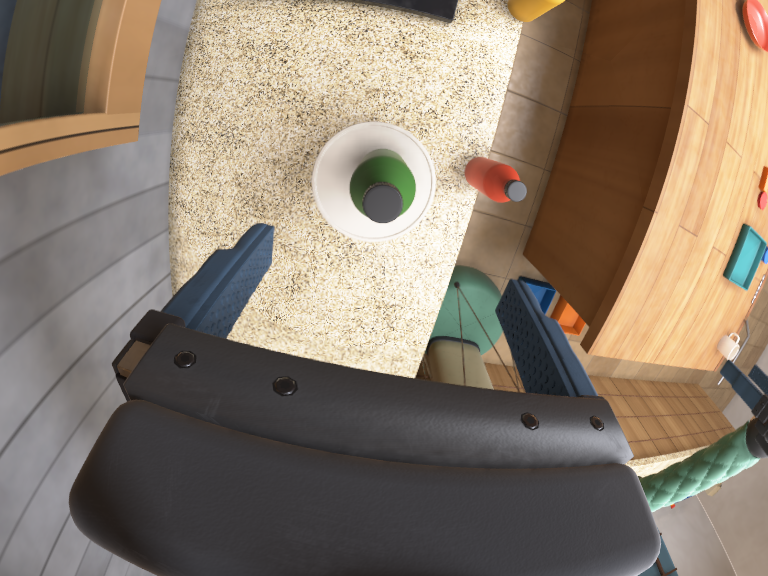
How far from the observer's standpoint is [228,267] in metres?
0.106

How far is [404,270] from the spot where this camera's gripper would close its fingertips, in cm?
63.0

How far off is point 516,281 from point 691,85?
3.747 feet

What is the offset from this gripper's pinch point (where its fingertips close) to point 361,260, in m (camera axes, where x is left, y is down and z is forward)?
(0.055, -0.055, 0.616)

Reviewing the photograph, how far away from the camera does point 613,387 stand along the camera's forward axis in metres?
2.069

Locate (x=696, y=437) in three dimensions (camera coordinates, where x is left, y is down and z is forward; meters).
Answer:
(-2.432, 1.164, 1.612)

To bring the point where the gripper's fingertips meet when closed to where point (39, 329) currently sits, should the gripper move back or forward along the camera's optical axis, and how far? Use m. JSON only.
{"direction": "forward", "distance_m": 0.166}

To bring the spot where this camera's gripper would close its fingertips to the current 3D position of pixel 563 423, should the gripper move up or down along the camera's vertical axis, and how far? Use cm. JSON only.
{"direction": "down", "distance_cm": 3.9}

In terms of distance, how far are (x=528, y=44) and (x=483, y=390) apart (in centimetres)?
180.3

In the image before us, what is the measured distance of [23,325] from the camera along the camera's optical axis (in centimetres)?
28.3

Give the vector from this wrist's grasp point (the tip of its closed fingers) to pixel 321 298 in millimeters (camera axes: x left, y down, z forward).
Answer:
(157, 34, 660)

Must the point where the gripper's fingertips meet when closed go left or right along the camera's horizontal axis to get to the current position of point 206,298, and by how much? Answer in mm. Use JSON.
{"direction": "left", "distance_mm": 57}

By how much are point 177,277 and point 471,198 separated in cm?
76.9

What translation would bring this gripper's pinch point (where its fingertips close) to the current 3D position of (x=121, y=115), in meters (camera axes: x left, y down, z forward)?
(0.229, -0.140, 0.046)

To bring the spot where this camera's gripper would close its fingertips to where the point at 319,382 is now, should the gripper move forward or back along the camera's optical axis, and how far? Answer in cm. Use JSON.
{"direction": "back", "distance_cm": 9.2}

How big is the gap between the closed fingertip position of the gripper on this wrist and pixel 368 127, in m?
0.363

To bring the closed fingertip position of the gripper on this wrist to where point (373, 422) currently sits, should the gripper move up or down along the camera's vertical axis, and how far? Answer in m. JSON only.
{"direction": "down", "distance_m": 0.032}

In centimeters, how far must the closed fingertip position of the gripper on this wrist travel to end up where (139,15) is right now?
30.3

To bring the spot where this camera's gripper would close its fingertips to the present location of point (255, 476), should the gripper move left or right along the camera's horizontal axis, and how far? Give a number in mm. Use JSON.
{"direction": "left", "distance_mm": 22}

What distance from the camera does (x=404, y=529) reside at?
39 mm
